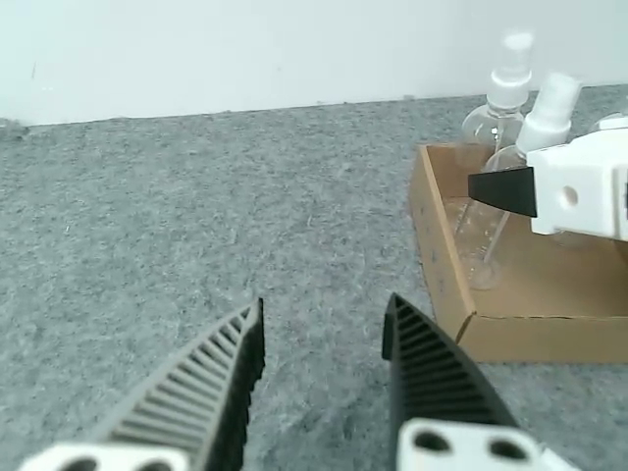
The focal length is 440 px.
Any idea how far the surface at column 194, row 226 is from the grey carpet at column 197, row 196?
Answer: 4.1 centimeters
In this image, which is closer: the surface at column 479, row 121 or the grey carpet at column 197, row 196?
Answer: the surface at column 479, row 121
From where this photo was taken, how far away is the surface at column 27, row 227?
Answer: 37.5 centimeters
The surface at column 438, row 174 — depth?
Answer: 38.1 centimeters
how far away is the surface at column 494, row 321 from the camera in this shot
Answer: 25.0 centimeters
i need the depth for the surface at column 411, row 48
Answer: 51.2 centimeters
